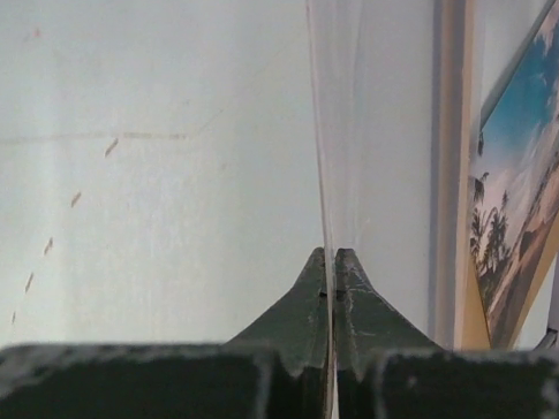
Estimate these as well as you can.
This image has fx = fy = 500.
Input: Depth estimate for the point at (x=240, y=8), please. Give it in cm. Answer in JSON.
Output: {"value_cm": 19.2}
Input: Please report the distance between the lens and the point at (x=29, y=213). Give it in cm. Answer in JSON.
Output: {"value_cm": 14.9}
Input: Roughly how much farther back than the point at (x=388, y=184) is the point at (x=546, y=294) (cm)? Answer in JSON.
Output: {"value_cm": 43.1}
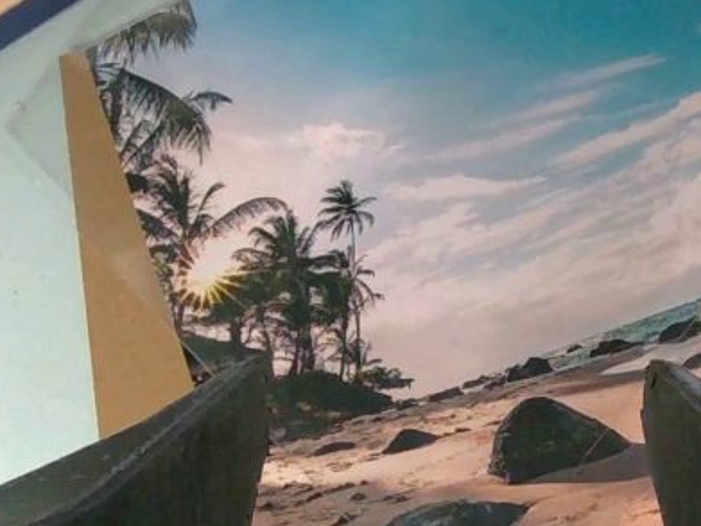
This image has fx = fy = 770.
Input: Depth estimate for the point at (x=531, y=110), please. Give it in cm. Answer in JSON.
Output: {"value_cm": 28.4}
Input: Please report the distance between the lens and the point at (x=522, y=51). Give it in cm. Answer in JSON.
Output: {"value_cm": 28.6}
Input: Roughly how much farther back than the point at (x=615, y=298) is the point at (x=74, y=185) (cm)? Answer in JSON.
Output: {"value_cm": 8.6}
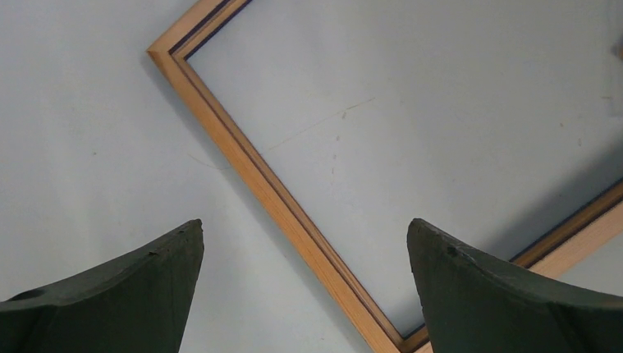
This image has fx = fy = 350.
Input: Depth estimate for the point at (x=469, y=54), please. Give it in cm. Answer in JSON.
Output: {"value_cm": 27.7}
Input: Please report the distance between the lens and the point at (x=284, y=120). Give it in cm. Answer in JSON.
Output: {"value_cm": 29.6}
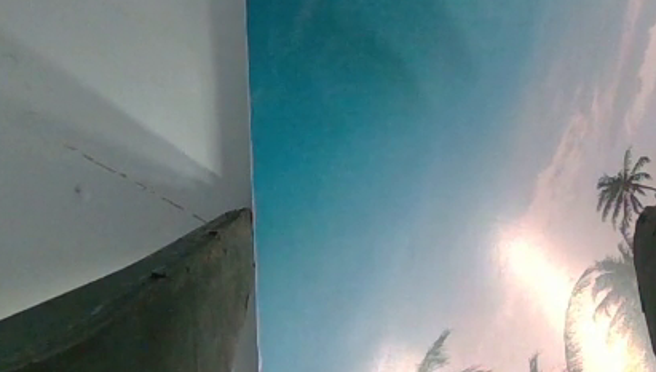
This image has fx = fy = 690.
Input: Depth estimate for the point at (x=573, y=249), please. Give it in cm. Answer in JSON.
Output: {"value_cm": 19.5}
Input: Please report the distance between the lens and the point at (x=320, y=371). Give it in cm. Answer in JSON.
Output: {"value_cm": 17.6}
